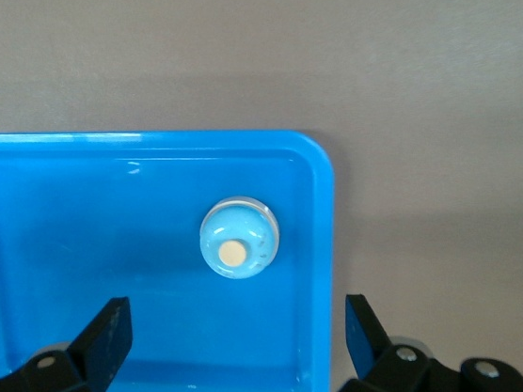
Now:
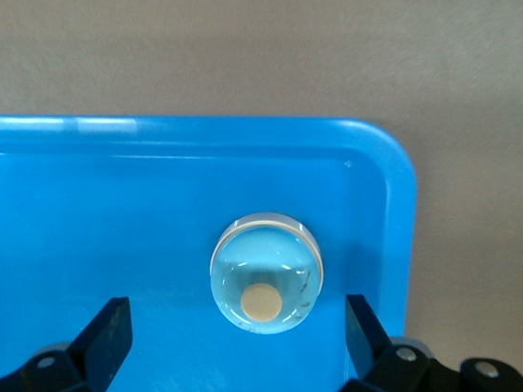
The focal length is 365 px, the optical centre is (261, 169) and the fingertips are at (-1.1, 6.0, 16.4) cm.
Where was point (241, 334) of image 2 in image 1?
[221, 281]
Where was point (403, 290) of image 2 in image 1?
[328, 248]
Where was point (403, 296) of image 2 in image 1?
[328, 252]
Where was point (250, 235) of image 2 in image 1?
[227, 211]
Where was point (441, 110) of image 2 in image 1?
[355, 122]
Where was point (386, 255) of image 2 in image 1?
[316, 225]
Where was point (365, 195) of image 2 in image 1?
[305, 183]
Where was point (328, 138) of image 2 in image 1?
[274, 144]
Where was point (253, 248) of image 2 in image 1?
[228, 219]
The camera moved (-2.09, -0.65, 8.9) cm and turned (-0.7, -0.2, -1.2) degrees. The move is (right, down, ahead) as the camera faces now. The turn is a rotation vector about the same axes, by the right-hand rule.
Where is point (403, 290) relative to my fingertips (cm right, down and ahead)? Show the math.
Same point in image 1: (328, 248)
Lens distortion: small
Corrected for the turn = (328, 248) rotated by (0.7, 0.2, 1.2) degrees = (328, 245)
Disparity in x = 328 - 403 = -75 px
Pixels from centre = 328 - 261 = 67 px
Depth = (focal length * move right - pixels from centre * move ahead) / disparity = (365 * (-2.09) - 67 * 8.9) / (-75) = (-762.85 - 596.3) / (-75) = -1359.15 / (-75) = 18.1 cm
Right of the camera = (x - centre x) * depth / focal length = (403 - 261) * 18.1 / 365 = 7.0 cm
Down from the camera = (y - centre y) * depth / focal length = (290 - 169) * 18.1 / 365 = 6.0 cm
From the fingertips = (right, down, depth) - fingertips = (7.0, 6.0, 18.1) - (-1.1, 6.0, 16.4) = (8.1, 0.0, 1.7) cm
Would closing now pinch that exact spot? no
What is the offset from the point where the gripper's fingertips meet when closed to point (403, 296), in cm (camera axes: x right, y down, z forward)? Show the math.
Same point in image 1: (328, 252)
Lens distortion: small
Corrected for the turn = (328, 252) rotated by (0.7, 0.2, 1.2) degrees = (327, 249)
Disparity in x = 327 - 403 = -76 px
Pixels from centre = 327 - 261 = 66 px
Depth = (focal length * move right - pixels from centre * move ahead) / disparity = (365 * (-2.09) - 66 * 8.9) / (-76) = (-762.85 - 587.4) / (-76) = -1350.25 / (-76) = 17.8 cm
Right of the camera = (x - centre x) * depth / focal length = (403 - 261) * 17.8 / 365 = 6.9 cm
Down from the camera = (y - centre y) * depth / focal length = (296 - 169) * 17.8 / 365 = 6.2 cm
From the fingertips = (right, down, depth) - fingertips = (6.9, 6.2, 17.8) - (-1.1, 6.0, 16.4) = (8.0, 0.2, 1.4) cm
Would closing now pinch that exact spot? no
